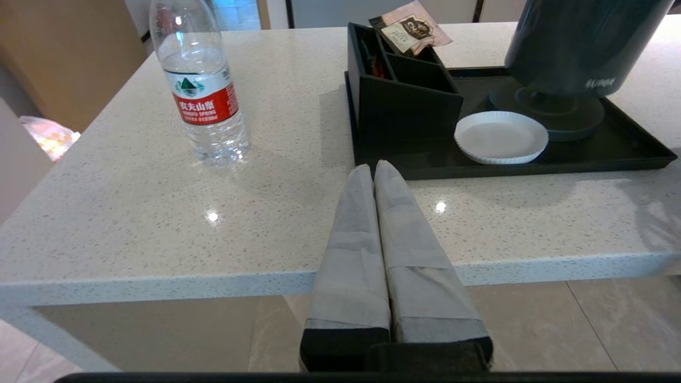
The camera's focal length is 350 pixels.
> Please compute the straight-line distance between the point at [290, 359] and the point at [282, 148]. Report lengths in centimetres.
My estimate is 85.0 centimetres.
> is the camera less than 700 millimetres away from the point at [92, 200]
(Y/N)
Y.
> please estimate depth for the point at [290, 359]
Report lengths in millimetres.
Around 1055 millimetres.
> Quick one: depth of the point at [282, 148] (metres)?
The camera is 0.429 metres from the point at [282, 148].
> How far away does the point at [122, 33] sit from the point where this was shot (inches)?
The depth is 86.4 inches.
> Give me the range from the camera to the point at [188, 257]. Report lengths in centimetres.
It's roughly 31.6 centimetres from the lens.
